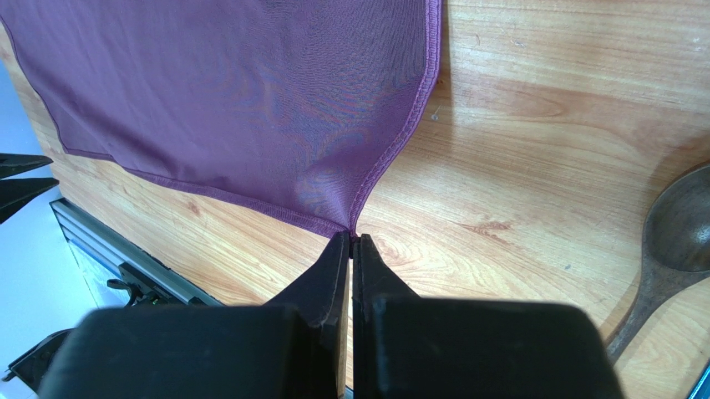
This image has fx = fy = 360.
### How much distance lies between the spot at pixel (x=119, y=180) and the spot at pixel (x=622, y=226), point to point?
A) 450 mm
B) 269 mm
A

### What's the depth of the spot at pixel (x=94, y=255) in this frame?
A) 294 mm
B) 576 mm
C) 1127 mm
B

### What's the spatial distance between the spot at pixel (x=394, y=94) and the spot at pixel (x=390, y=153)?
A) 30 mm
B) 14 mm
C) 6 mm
A

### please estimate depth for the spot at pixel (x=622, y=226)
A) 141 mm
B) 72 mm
A

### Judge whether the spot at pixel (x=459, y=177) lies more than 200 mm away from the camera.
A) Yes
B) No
B

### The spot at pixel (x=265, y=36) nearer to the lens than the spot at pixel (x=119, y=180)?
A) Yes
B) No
A

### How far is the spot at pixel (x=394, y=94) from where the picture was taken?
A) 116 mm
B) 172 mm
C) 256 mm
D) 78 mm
B

